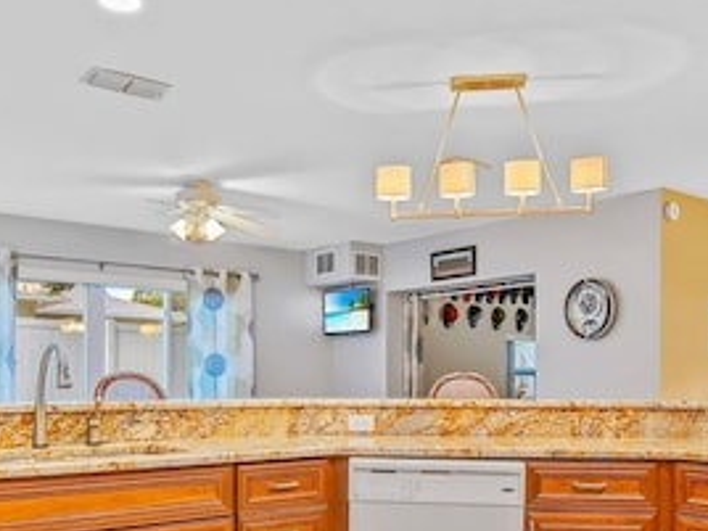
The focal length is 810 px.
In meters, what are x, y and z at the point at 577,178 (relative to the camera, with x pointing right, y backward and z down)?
(0.99, -3.69, -0.37)

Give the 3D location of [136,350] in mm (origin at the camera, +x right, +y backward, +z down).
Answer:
(-1944, -7174, 774)

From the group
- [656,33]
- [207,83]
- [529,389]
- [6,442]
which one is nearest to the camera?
[6,442]

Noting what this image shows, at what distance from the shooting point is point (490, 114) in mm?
4069

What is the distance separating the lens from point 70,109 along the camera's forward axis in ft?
13.4

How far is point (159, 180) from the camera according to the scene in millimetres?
5446

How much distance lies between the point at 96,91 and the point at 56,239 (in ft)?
10.6

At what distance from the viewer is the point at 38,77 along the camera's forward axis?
3666 millimetres

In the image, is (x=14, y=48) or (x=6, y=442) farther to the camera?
(x=14, y=48)

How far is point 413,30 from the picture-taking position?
3139 mm

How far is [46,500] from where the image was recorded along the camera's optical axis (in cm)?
217

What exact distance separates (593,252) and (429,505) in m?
3.69

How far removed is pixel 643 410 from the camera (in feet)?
10.2

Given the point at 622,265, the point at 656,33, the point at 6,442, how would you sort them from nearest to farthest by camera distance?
the point at 6,442
the point at 656,33
the point at 622,265

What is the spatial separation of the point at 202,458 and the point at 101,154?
2.86 meters

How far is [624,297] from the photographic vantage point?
576 centimetres

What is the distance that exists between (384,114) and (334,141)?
21.5 inches

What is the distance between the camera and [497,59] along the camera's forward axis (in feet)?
11.1

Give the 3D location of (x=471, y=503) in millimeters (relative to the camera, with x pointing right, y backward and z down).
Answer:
(411, -2733, 832)

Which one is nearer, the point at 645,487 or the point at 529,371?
the point at 645,487

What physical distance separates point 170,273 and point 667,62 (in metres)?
4.93

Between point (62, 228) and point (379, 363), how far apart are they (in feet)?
10.1

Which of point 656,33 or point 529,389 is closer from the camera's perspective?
point 656,33
